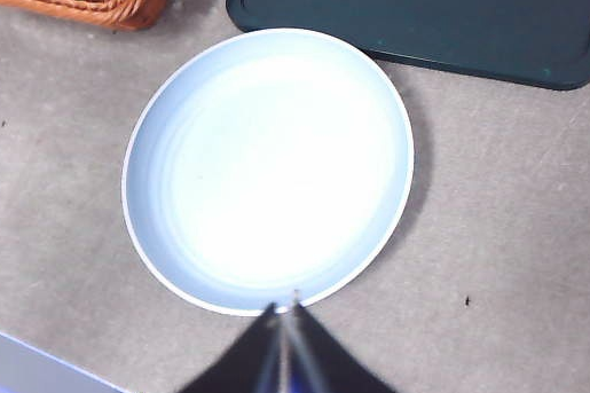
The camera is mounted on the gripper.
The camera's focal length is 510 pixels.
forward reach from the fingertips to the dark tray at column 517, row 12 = 26.5 cm
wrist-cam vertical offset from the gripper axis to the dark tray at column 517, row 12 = 7.4 cm up
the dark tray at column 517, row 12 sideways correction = 15.3 cm right
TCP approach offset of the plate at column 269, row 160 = 25.0 cm
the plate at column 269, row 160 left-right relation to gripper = left
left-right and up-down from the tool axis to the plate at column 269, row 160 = 1.1 cm left, then 2.3 cm down
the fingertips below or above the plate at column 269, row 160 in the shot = below
